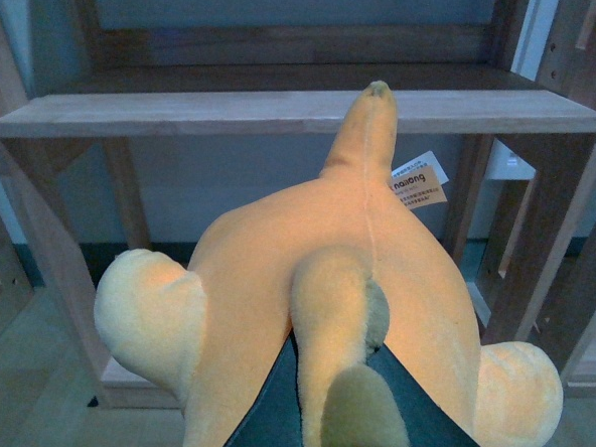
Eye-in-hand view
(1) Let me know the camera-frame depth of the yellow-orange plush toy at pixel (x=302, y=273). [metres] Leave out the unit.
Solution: 0.094
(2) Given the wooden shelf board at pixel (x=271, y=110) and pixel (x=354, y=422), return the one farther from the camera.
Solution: wooden shelf board at pixel (x=271, y=110)
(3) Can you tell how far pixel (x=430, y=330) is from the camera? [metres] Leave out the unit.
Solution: 0.127
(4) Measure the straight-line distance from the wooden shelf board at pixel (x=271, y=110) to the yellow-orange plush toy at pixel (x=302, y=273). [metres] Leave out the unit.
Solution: 0.370
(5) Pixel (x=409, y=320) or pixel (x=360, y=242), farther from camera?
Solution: pixel (x=360, y=242)
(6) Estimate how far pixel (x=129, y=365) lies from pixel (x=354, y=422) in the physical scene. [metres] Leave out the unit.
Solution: 0.109
